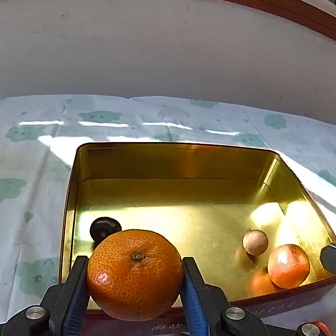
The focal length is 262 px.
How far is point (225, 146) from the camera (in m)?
0.278
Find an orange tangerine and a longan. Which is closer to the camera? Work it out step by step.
Orange tangerine: pixel (135, 274), depth: about 9.5 cm
Longan: pixel (255, 242), depth: about 21.8 cm
Depths: 9.5 < 21.8
Closer to the camera: orange tangerine
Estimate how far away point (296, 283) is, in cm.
18.6
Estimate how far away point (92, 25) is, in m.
0.481
